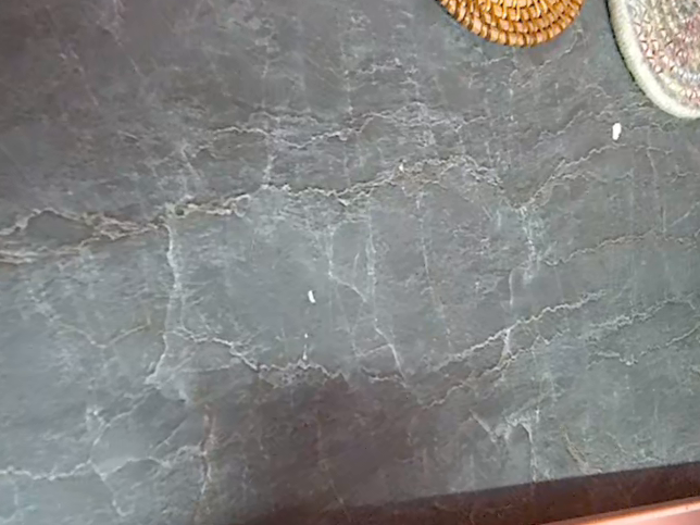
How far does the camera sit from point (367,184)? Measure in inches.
about 9.5 in

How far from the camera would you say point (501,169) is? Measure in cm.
about 28.0 cm

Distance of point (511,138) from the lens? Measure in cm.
about 28.3 cm

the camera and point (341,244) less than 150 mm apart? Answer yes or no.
no

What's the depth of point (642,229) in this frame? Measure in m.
about 0.335 m

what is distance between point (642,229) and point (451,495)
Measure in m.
about 0.146 m

